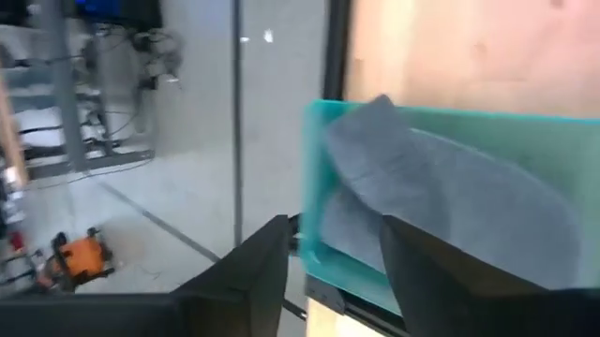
1. For the next grasp on the bin @ x=562, y=150, shift left or shift right?
right
2. How far does the hand need to go straight ahead to be even with the bin @ x=562, y=150?
about 0.125 meters
